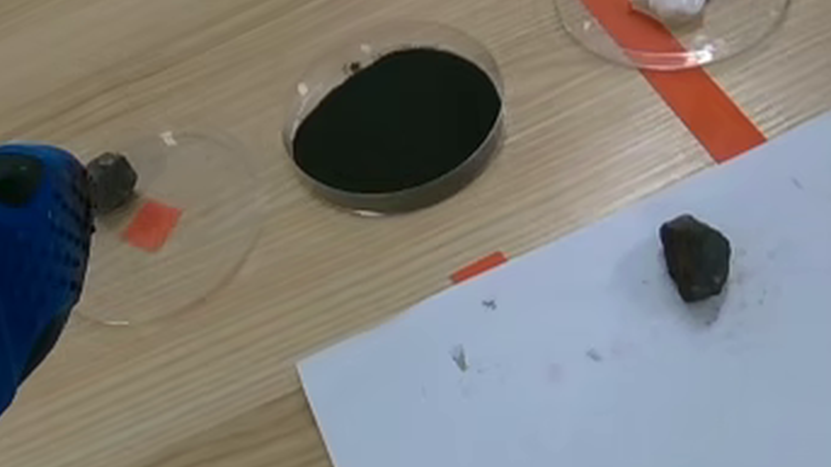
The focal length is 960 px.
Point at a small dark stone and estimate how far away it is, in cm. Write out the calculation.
Location: (696, 252)
Endpoints: (685, 217), (711, 295)
Size in pixels = sqrt((711 - 685)**2 + (295 - 217)**2) = 82 px
Real size ~ 2.6 cm
Depth = focal length * real size / size in pixels = 960 * 2.6 / 82 = 30.4 cm
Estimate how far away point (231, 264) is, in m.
0.356
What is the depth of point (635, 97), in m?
0.358
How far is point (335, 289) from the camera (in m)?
0.339
